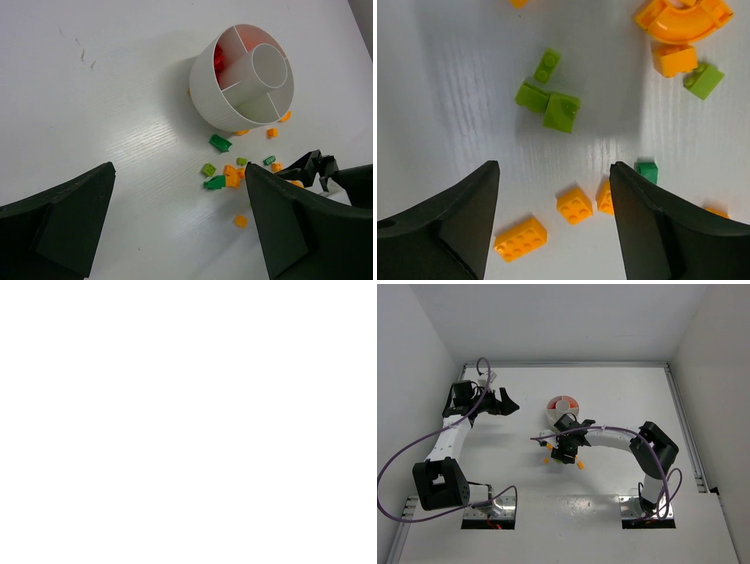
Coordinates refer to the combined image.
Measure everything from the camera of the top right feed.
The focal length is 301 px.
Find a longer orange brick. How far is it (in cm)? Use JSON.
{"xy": [519, 237], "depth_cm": 18.7}
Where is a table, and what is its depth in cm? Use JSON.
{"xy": [400, 52], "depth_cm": 15.3}
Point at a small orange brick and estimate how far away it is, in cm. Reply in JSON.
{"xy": [574, 204], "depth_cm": 17.6}
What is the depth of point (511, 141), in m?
0.170
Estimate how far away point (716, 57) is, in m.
0.149
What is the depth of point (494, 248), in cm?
19.1
